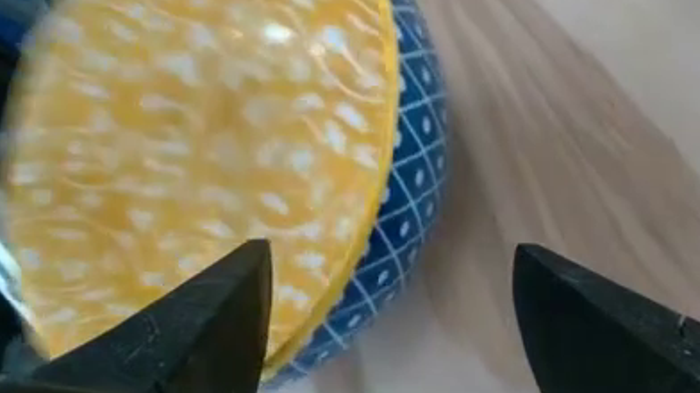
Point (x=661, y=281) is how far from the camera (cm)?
~11.9 centimetres
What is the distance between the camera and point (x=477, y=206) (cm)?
~15.2 centimetres
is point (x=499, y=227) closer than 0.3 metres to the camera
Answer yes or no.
Yes
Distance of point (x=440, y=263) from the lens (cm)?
~15.4 centimetres
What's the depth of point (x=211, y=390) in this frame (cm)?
~7.3 centimetres
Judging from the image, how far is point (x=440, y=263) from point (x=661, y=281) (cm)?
~5.3 centimetres
